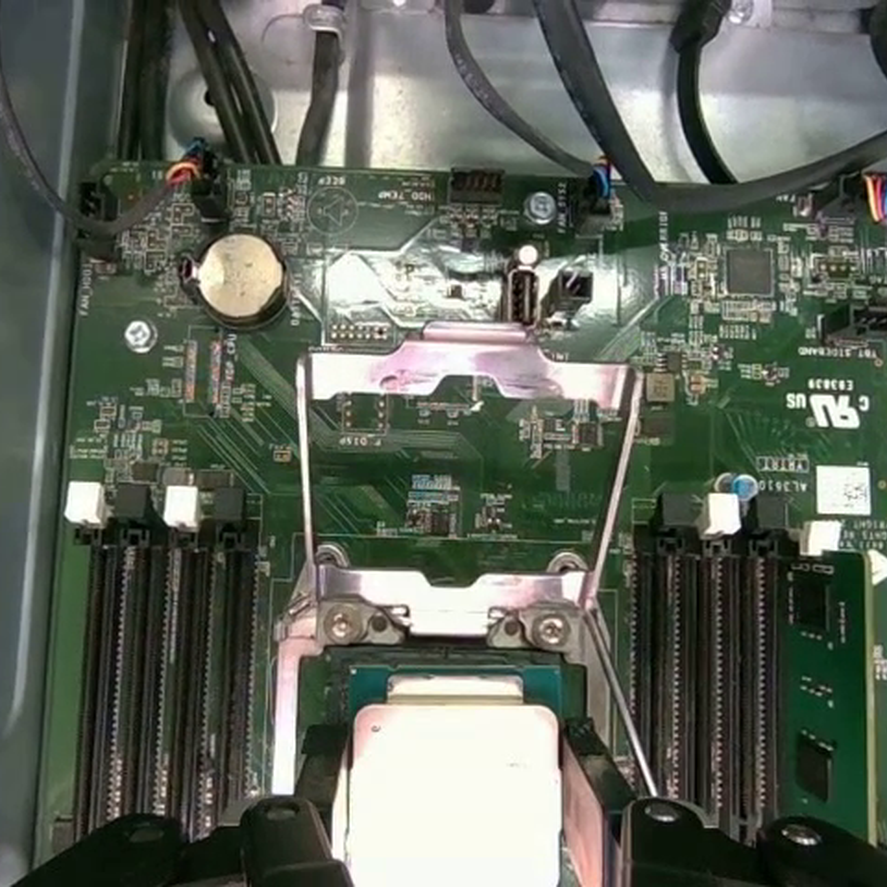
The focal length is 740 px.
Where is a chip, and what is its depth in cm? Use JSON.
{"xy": [751, 267], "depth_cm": 17.9}
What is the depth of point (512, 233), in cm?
17.8
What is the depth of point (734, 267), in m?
0.18
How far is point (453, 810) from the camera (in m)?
0.14
